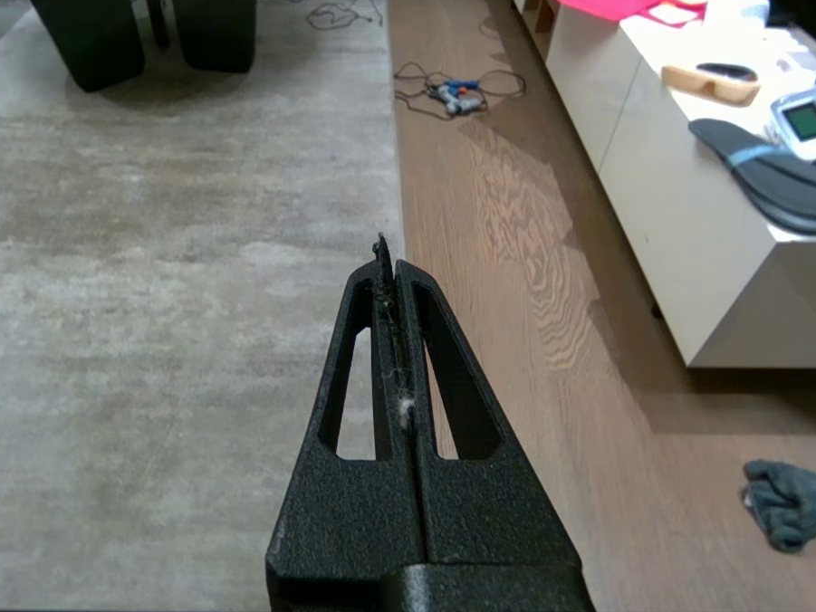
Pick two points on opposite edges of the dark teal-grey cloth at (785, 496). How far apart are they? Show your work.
True size: about 11.5 cm
Opposite edges: (757, 520), (815, 472)
Size in the image = sqrt((815 - 757)^2 + (520 - 472)^2) = 75 px
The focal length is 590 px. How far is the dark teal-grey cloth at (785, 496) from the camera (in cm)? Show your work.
Distance from the camera = focal length * true size / size in the image = 590 * 11.5 / 75 = 90.5 cm
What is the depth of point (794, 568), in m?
0.877
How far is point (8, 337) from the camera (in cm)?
119.0
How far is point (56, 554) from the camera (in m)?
0.910
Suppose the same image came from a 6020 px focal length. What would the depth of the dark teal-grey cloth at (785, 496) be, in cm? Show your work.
Distance from the camera = focal length * true size / size in the image = 6020 * 11.5 / 75 = 923.1 cm
